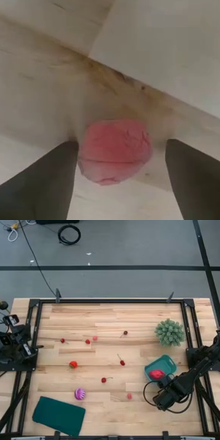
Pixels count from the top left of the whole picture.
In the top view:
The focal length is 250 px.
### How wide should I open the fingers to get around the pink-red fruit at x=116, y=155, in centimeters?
About 2.8 cm

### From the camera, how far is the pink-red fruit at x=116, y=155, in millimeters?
About 91 mm

